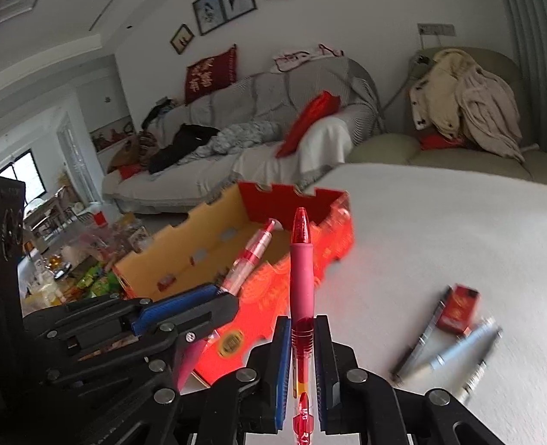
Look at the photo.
depth at point (x=324, y=150) = 108.0 cm
depth reading for point (x=250, y=235) = 49.5 cm
distance from point (x=170, y=127) to point (x=218, y=89) = 67.9 cm
range to point (x=218, y=89) = 207.1 cm
point (x=495, y=413) depth from viewpoint = 11.9 cm
